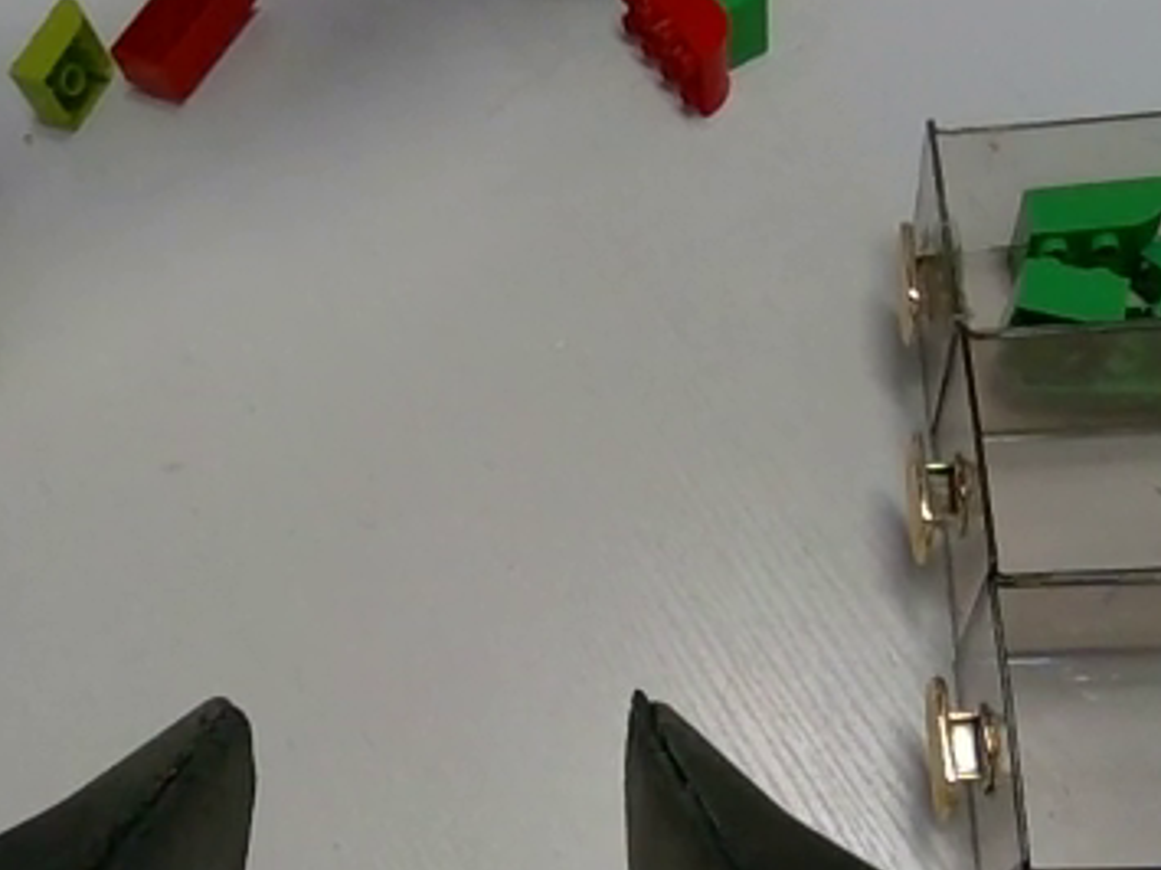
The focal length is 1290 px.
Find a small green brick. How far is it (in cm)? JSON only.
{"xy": [67, 63], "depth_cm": 55.4}
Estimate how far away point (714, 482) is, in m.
0.441
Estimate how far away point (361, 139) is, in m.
0.535
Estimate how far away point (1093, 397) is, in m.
0.405
